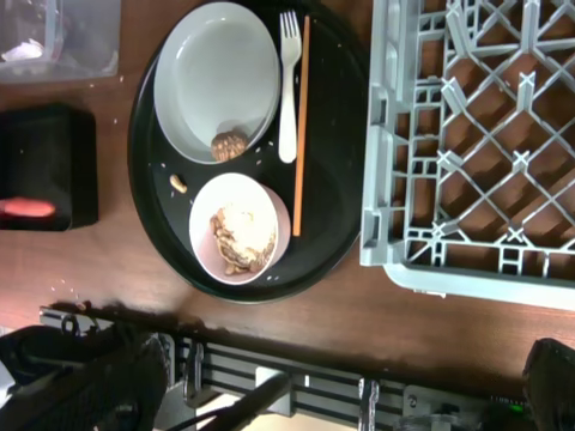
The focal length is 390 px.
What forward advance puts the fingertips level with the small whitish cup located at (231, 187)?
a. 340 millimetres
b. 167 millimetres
a.
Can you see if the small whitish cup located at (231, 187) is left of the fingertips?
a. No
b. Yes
b.
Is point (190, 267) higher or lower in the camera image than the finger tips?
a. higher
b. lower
a.
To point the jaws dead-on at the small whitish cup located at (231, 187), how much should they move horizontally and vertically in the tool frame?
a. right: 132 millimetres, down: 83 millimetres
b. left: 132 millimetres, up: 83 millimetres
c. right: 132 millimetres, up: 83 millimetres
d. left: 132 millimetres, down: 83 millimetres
d.
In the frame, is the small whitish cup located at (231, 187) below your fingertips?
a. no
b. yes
a.
